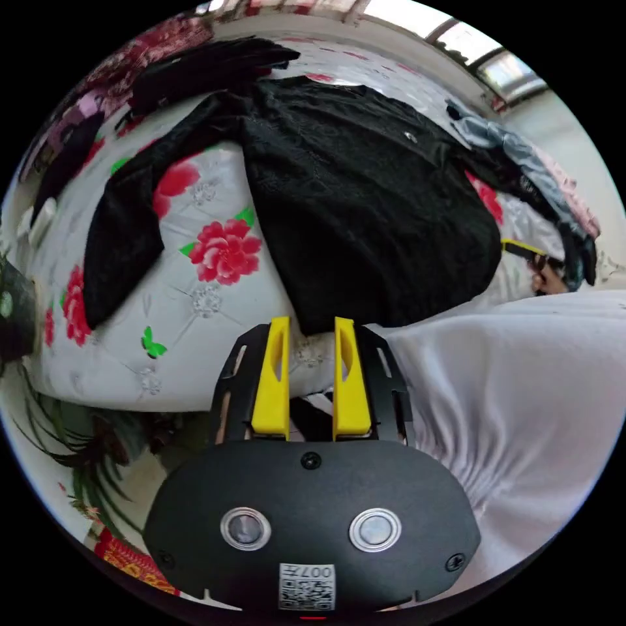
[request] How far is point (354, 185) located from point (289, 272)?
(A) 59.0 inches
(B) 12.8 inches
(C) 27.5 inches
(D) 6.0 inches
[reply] D
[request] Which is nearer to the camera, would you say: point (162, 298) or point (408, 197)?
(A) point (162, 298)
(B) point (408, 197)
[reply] A
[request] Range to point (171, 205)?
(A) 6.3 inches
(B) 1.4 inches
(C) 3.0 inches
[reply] A
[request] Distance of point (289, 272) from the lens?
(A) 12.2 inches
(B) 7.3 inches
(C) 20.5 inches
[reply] B
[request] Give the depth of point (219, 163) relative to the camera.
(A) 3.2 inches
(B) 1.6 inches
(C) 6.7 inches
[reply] C
